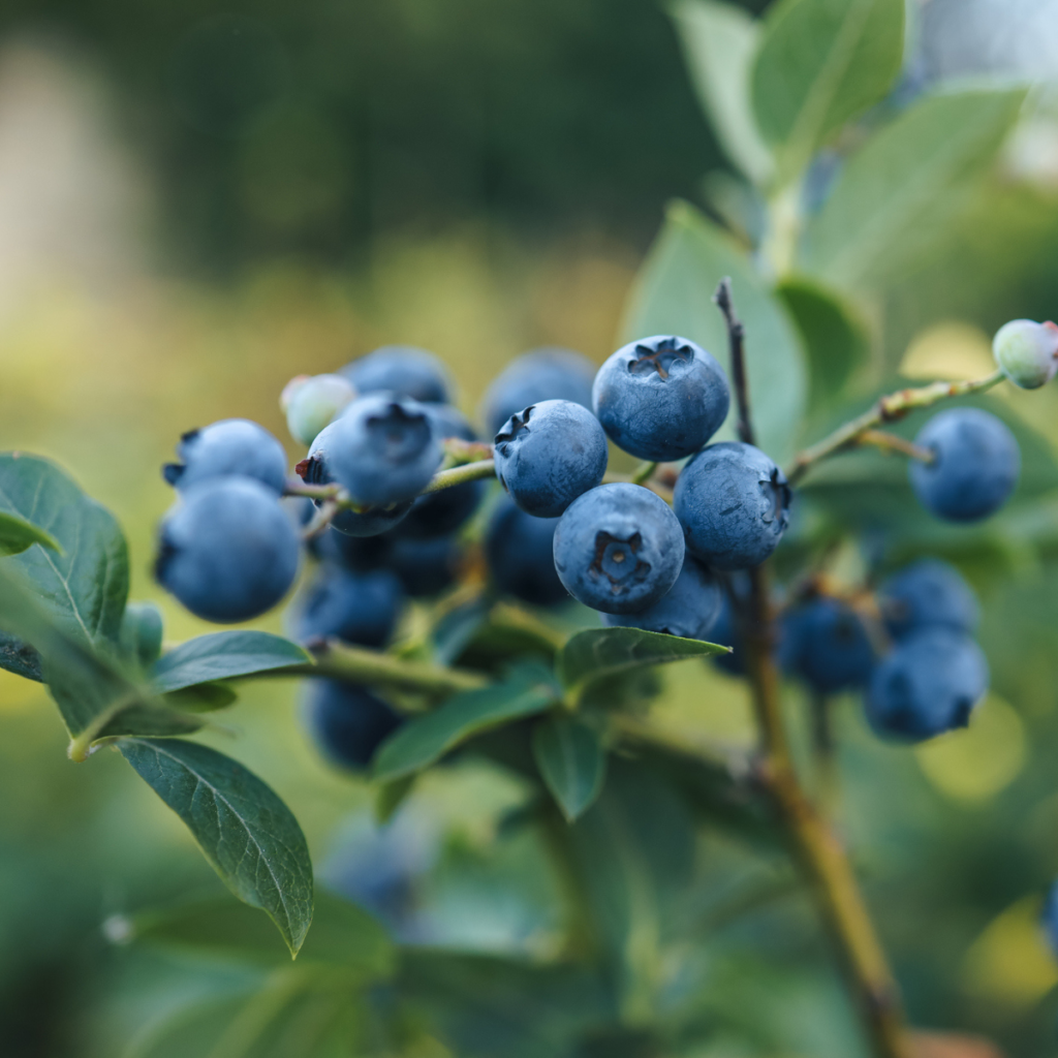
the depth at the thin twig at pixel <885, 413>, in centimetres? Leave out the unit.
17.9
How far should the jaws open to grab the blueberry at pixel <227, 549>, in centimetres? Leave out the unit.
1.5
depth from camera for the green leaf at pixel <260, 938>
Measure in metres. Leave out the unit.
0.213
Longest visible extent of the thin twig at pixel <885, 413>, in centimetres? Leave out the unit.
2.9
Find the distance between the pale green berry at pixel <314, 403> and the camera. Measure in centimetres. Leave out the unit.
16.1
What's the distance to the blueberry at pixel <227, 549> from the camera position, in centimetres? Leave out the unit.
14.8
